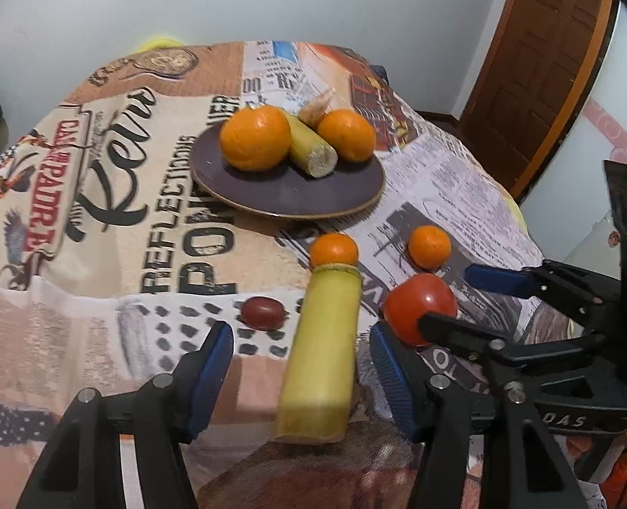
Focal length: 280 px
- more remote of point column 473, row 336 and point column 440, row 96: Point column 440, row 96.
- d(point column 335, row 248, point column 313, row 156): 10 cm.
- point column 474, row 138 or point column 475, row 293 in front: Point column 475, row 293.
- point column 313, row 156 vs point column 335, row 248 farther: Point column 313, row 156.
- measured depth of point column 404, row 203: 27 cm.
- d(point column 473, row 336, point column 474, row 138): 228 cm.
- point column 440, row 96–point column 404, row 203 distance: 205 cm.
